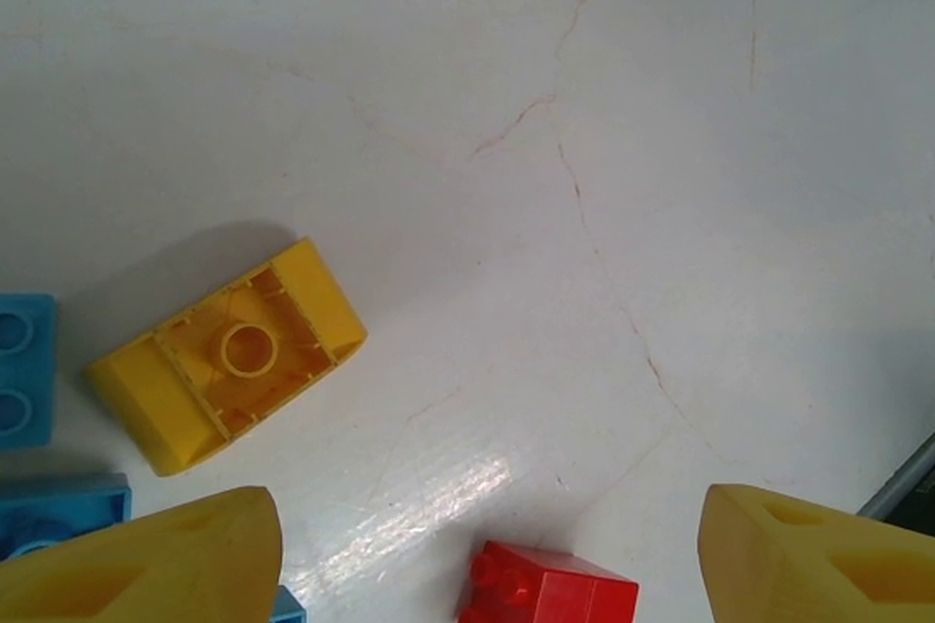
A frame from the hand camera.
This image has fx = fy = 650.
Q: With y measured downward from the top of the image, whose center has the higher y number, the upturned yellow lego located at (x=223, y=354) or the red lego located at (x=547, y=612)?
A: the red lego
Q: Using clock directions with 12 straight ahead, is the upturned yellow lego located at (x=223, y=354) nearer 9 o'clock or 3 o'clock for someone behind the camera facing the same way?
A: 9 o'clock
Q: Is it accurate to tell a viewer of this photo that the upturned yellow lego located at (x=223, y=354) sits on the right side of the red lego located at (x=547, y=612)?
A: no
